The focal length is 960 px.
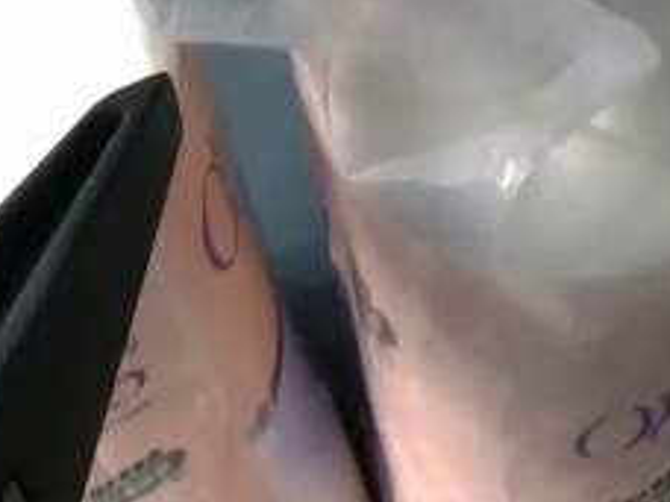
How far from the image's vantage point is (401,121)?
13.5 cm

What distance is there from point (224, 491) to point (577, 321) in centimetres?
10.7

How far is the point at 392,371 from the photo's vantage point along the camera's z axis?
6.49 inches

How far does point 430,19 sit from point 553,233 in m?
0.03

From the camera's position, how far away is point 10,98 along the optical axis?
0.16 m

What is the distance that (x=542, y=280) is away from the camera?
5.02 inches

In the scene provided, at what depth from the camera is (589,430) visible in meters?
0.15

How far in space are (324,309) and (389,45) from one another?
0.24 m

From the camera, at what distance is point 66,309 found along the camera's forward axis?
0.10 metres

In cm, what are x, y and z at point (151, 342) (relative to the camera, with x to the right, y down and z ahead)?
(-3.1, 1.5, 17.6)

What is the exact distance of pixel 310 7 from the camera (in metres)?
0.14

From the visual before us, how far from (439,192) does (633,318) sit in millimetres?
31

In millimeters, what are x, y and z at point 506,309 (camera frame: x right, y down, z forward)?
(23, 8, 133)

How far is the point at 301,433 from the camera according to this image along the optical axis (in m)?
0.23

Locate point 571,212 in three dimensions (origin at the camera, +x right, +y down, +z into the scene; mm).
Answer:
(30, -5, 125)

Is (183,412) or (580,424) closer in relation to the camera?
(580,424)

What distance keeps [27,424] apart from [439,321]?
0.217ft

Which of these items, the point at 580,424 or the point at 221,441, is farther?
the point at 221,441

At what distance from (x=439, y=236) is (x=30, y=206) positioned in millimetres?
52

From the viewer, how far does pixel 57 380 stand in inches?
3.78
